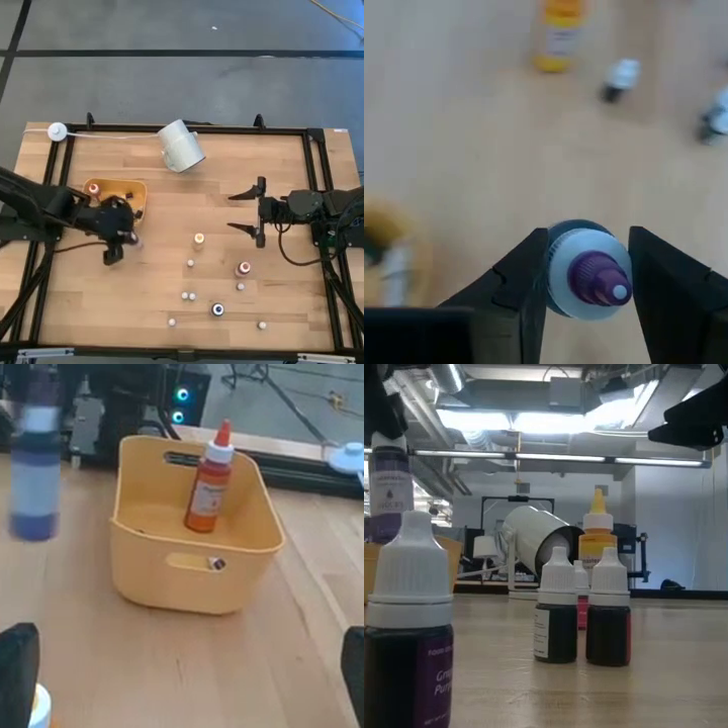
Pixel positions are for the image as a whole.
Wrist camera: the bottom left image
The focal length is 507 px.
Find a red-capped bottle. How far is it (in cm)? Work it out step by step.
Pixel: (211, 479)
Edges: (198, 532), (226, 421)
Span in pixels = √((226 - 198)² + (532 - 421)²) = 114 px
True span ≈ 11.3 cm
Distance = focal length × true span / span in pixels = 507 × 11.3 / 114 = 50.3 cm
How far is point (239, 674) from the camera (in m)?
0.380
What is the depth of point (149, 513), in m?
0.543
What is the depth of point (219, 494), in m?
0.504
